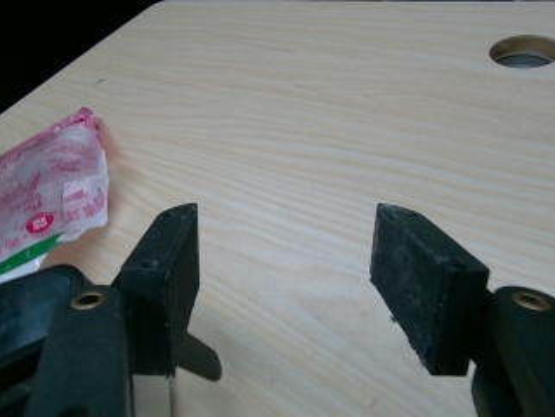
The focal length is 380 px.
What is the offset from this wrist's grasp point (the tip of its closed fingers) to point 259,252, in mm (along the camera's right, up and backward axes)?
(-14, -23, -134)

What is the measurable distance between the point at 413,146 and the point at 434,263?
0.220m

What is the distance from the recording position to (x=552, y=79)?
0.953 feet

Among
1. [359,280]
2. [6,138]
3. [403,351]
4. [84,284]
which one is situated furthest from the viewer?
[6,138]

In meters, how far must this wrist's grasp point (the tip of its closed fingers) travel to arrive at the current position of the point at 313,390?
0.112

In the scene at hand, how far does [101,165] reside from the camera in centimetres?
30.6

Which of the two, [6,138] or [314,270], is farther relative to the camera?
[6,138]

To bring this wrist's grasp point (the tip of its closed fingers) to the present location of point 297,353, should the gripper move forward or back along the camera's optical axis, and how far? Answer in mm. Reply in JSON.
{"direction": "forward", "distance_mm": 87}

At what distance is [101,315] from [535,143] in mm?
283

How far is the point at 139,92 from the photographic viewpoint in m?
0.428

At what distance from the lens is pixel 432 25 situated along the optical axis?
0.376 m

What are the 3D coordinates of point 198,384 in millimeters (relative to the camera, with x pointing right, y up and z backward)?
(-42, -94, -199)

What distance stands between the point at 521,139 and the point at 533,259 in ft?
0.309

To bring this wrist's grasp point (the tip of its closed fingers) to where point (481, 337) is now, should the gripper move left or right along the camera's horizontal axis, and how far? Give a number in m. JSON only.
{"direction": "right", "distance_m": 0.036}

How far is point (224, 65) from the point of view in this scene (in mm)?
421

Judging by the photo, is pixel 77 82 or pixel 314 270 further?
pixel 77 82

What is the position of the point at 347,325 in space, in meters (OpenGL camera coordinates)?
(0.037, -0.062, -0.204)

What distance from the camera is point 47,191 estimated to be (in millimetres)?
282

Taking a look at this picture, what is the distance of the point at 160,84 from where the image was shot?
428 millimetres

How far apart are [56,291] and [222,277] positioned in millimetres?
104

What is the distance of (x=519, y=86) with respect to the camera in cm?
29.4

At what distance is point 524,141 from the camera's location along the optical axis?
0.846ft

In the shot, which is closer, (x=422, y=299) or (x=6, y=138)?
(x=422, y=299)

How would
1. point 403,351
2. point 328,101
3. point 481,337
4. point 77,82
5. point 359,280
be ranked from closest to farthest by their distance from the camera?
1. point 481,337
2. point 403,351
3. point 359,280
4. point 328,101
5. point 77,82

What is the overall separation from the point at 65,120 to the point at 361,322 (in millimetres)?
363

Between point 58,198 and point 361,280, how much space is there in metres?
0.226

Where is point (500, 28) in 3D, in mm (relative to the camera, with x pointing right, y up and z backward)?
(198, 160, -346)
